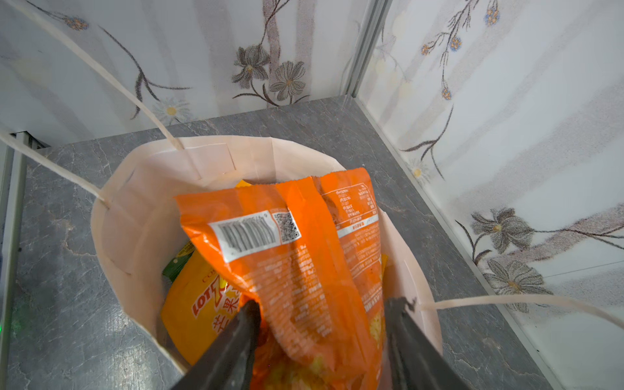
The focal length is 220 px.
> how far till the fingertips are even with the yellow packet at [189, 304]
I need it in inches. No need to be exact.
2 in along the approach axis.
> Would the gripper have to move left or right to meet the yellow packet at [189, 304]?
It's left for the yellow packet at [189, 304].
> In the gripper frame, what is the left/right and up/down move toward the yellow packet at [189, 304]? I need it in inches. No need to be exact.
Move the gripper 4 in to the left and 2 in down.
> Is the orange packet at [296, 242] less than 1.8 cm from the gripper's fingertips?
No.
